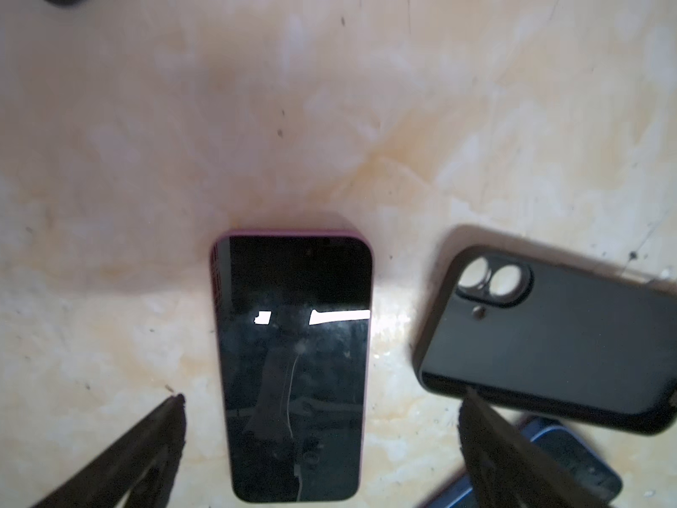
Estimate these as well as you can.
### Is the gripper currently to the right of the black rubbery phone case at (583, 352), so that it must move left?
nope

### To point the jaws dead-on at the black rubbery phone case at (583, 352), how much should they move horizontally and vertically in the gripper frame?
right 13.8 cm and down 2.3 cm

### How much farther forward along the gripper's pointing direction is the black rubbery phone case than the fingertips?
4.8 cm

